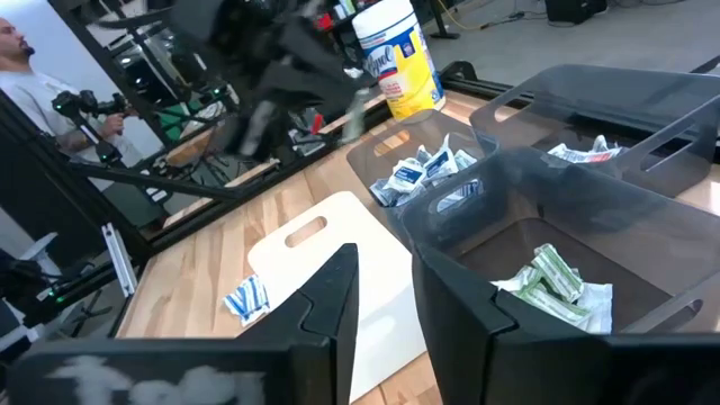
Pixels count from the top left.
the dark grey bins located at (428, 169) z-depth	0.461 m
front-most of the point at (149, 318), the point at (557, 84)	the point at (557, 84)
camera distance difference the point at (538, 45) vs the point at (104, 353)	3.075 m
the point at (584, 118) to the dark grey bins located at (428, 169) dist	0.200 m
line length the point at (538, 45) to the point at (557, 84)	3.197 m
